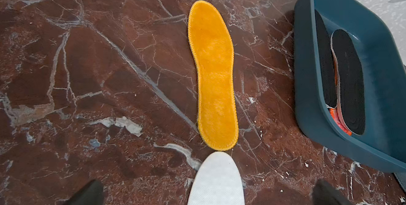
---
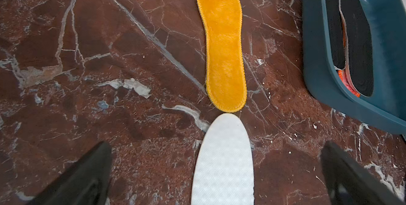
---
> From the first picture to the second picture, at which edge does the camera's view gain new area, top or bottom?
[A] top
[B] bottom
B
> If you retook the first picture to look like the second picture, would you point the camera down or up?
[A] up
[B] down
B
